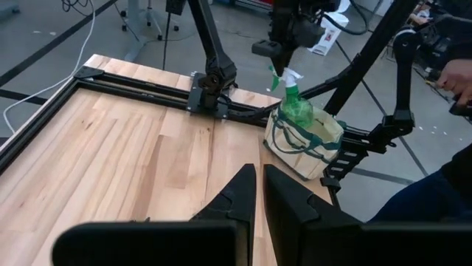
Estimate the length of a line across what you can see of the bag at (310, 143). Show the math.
Physical size ≈ 19.1 cm
Endpoints: (269, 119), (335, 157)
Size in pixels = √((335 − 269)² + (157 − 119)²) = 76 px
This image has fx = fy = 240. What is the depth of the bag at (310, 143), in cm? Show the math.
Distance from the camera = focal length × physical size ÷ size in pixels = 240 × 19.1 ÷ 76 = 60.3 cm
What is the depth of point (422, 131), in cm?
295.4
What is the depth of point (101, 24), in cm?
259.4
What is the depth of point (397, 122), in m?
0.753
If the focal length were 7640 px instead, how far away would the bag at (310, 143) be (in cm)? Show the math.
Distance from the camera = focal length × physical size ÷ size in pixels = 7640 × 19.1 ÷ 76 = 1920.1 cm
